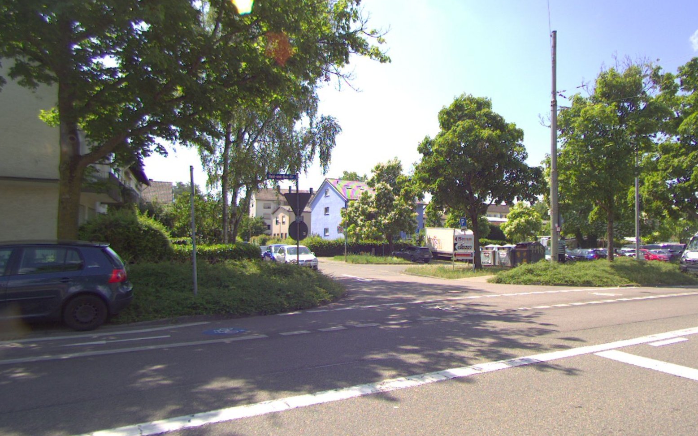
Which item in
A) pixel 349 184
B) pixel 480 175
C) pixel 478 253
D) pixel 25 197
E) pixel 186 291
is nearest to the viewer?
pixel 186 291

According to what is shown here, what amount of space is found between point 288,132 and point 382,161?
25553 mm

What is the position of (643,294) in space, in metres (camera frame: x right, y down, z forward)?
(8.45, 2.10, 12.22)

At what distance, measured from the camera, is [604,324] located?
24.5 ft

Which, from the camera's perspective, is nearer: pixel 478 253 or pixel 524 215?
pixel 478 253

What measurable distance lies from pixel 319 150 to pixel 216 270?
31.8ft

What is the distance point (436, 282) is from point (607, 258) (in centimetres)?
1024

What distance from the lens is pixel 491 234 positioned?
59.5 m

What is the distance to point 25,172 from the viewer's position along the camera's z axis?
51.1ft

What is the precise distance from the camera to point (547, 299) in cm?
1100

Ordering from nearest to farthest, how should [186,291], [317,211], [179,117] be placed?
[186,291], [179,117], [317,211]

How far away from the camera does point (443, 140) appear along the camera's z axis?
22.8 meters

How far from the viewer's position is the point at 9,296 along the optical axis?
290 inches

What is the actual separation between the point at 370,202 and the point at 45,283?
35.3 metres

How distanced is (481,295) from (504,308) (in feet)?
8.45

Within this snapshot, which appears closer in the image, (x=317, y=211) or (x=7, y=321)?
(x=7, y=321)

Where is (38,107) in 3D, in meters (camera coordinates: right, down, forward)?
(-8.91, -3.03, 13.23)

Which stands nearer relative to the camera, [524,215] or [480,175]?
[480,175]

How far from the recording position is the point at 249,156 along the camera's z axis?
55.6ft

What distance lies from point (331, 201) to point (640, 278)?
148 feet

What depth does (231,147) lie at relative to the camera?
673 inches

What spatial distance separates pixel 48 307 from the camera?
25.0ft

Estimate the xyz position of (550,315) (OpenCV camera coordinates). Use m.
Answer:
(3.92, 1.82, 8.34)
